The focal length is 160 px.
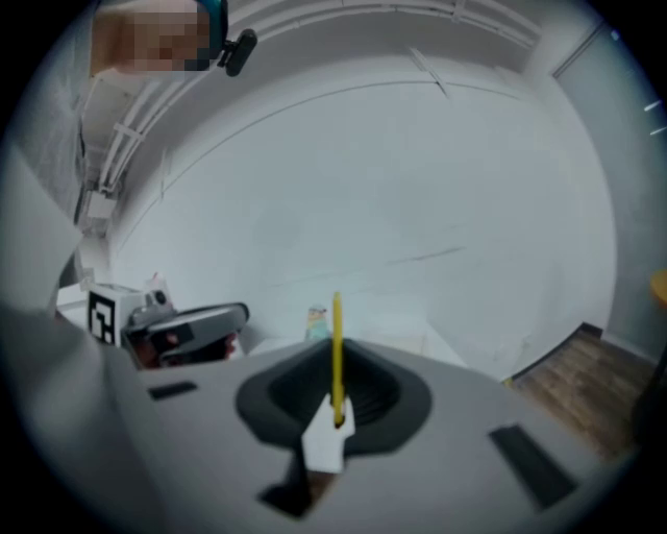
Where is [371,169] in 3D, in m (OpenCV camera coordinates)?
(0.167, -0.450, 0.687)

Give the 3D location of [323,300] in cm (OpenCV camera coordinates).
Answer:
(-6.8, 19.6, 78.2)

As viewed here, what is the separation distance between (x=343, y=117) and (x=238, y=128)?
75.1cm

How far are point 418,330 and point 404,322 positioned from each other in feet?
0.304

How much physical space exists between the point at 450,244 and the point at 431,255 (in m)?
0.110

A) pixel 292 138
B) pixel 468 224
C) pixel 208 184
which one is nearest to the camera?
pixel 468 224

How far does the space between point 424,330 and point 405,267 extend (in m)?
0.298

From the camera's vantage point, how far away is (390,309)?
727 millimetres

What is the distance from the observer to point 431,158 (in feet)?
2.057

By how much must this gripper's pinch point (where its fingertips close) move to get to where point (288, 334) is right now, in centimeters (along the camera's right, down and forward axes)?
(-27.4, 36.2, 72.8)

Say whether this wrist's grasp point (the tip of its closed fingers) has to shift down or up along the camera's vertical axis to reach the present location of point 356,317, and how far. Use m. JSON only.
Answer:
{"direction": "down", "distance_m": 0.225}

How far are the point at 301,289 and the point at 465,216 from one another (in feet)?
2.960

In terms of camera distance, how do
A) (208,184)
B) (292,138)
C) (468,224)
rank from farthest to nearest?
(208,184) → (292,138) → (468,224)

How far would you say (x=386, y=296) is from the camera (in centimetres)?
72.6

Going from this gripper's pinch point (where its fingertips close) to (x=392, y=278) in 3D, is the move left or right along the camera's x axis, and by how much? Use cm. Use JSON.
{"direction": "right", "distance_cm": 26.8}

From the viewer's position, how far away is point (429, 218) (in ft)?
2.164

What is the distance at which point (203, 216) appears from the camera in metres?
0.872

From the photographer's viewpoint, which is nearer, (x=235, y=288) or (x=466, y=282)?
(x=466, y=282)

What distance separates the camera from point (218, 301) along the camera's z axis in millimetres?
904

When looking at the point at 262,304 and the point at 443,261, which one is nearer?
the point at 443,261

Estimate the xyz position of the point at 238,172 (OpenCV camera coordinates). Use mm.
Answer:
(-615, -558, 803)

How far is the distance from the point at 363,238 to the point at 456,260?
0.472 m

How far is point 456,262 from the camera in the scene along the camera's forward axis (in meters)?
0.649

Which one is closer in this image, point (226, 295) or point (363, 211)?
point (363, 211)

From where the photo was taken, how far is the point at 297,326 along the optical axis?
0.819 m

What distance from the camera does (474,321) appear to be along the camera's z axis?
650 mm

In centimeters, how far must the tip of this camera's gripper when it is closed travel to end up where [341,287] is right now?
65.8
